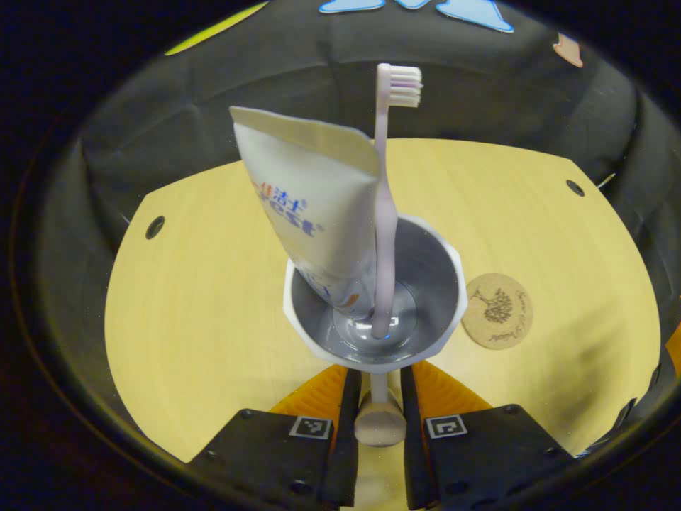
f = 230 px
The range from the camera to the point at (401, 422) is 6.5 centimeters.
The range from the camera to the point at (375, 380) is 9.9 centimeters.
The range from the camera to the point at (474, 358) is 17.7 centimeters.
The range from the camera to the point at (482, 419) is 5.1 centimeters.
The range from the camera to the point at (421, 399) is 8.2 centimeters.
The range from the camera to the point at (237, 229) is 29.9 centimeters.
